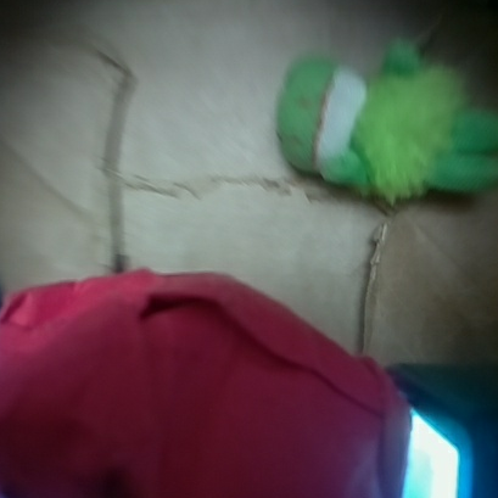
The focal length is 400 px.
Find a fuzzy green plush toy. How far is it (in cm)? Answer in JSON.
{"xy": [399, 135], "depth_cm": 11.7}
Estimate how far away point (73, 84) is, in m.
0.156
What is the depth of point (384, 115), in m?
0.118
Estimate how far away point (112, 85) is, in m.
0.155
